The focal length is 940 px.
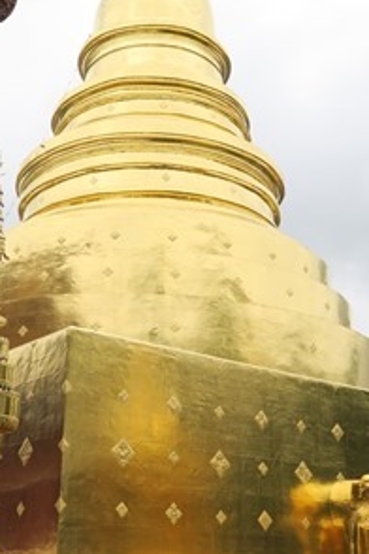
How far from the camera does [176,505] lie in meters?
11.5

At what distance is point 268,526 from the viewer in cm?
1220

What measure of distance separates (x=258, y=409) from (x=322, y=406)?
1.18m

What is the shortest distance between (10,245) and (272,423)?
5305mm

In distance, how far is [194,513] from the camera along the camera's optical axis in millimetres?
11626

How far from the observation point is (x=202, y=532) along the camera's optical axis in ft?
38.1

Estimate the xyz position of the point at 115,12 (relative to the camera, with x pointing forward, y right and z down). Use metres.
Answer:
(20.45, -1.49, -5.72)

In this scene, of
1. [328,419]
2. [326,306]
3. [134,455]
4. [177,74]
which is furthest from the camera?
[177,74]

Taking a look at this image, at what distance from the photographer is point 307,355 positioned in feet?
48.6

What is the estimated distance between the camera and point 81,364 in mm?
11390

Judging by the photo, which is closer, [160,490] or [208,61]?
[160,490]

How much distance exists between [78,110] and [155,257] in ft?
18.6

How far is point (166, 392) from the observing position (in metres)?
12.0

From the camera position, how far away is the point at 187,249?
14.6 meters

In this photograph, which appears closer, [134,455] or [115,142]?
[134,455]

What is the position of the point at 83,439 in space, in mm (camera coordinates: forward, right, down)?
(11053, -1185, 1914)

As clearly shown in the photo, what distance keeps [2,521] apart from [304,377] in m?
4.73

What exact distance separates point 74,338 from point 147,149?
640 cm

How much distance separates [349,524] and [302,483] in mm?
866

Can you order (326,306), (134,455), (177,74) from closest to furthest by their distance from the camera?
(134,455), (326,306), (177,74)

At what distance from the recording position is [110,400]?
1149cm

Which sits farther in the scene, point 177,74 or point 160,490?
point 177,74

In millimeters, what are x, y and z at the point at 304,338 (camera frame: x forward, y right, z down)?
(14899, 1882, 965)
